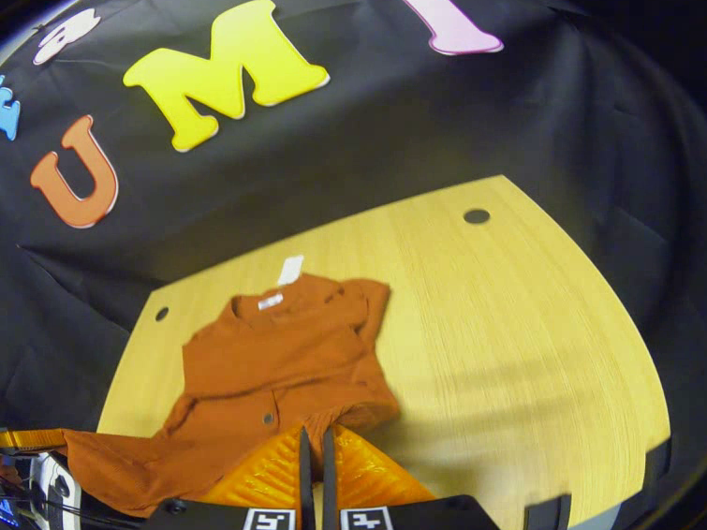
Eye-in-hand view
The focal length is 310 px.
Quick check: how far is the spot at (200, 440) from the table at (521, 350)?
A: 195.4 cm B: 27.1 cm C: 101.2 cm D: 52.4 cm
D: 52.4 cm
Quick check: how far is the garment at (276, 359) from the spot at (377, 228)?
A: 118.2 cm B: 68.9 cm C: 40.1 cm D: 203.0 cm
C: 40.1 cm
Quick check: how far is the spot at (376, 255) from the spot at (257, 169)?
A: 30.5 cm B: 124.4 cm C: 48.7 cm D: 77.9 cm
A: 30.5 cm
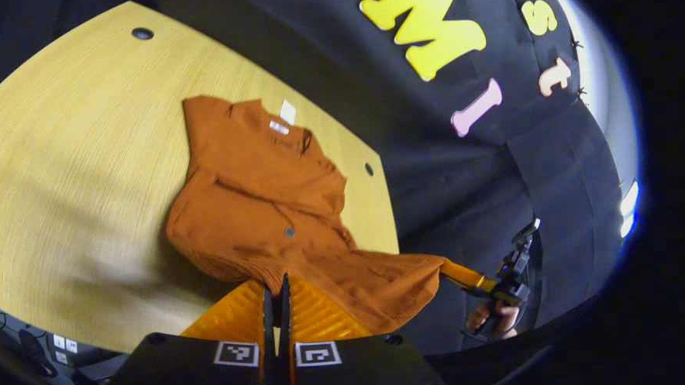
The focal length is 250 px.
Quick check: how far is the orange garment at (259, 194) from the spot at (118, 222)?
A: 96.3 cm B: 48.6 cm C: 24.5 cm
C: 24.5 cm
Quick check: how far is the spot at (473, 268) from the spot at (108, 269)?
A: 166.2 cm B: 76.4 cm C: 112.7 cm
A: 166.2 cm
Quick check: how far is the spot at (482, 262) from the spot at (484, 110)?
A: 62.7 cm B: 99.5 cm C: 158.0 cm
B: 99.5 cm
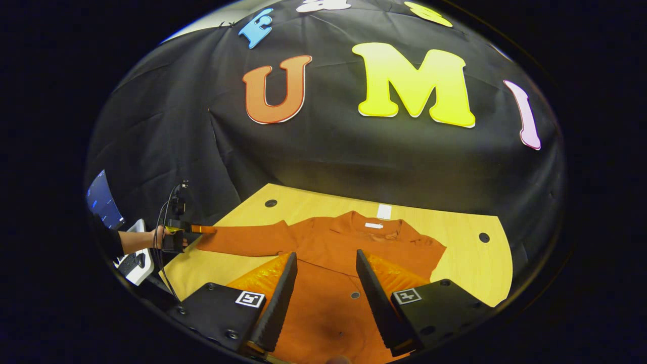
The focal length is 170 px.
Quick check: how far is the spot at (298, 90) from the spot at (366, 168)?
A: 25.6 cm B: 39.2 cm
B: 39.2 cm
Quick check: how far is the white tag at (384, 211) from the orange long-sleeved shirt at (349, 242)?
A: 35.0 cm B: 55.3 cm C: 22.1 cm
C: 22.1 cm
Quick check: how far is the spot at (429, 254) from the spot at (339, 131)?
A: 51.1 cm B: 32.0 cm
A: 51.1 cm
